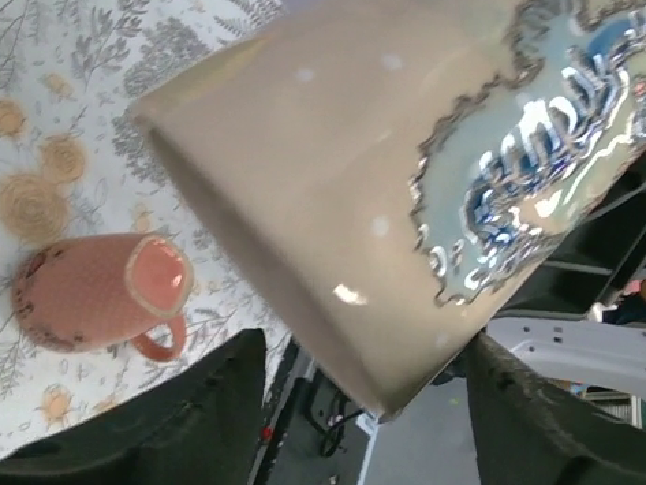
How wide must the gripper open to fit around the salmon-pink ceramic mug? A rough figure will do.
approx. 67 mm
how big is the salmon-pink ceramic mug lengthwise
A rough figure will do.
approx. 98 mm
